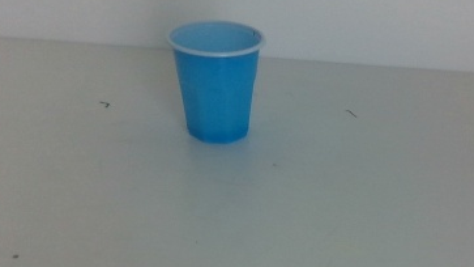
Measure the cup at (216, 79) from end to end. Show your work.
Actual size ~ 9.7 cm
Endpoints: (216, 21), (216, 142)
Apparent size = 142 - 21 = 121 px
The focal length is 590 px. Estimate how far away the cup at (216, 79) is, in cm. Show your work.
Distance from the camera = focal length * actual size / apparent size = 590 * 9.7 / 121 = 47.3 cm
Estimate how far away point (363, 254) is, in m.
0.372
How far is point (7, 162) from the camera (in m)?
0.429
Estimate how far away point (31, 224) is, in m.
0.374
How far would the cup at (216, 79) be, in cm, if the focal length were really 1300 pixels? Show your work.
Distance from the camera = focal length * actual size / apparent size = 1300 * 9.7 / 121 = 104.2 cm
